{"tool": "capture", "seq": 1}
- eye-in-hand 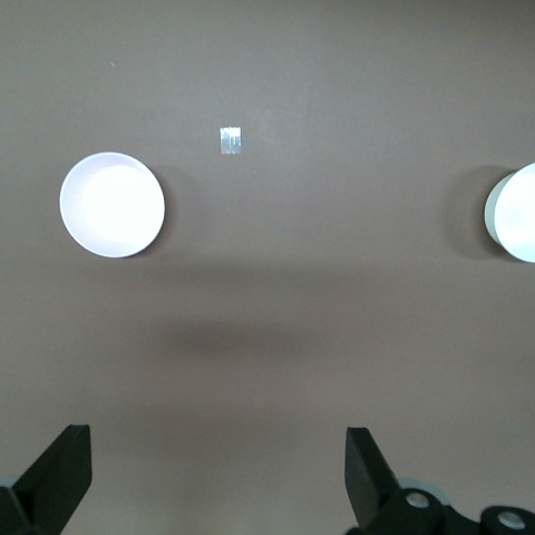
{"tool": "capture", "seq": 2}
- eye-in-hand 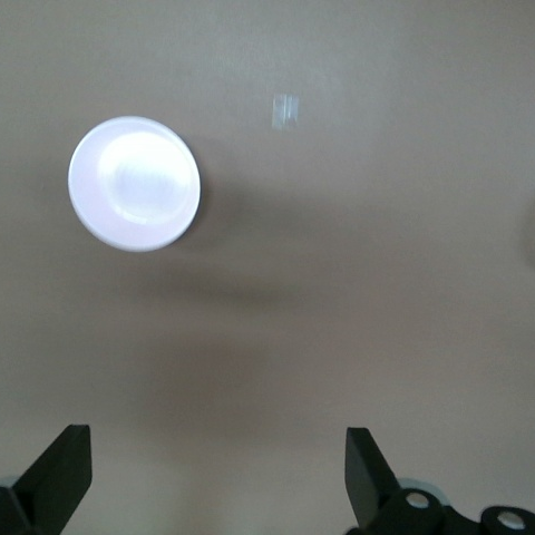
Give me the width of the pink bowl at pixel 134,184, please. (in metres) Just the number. 0.124
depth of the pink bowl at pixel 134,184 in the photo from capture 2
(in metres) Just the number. 0.432
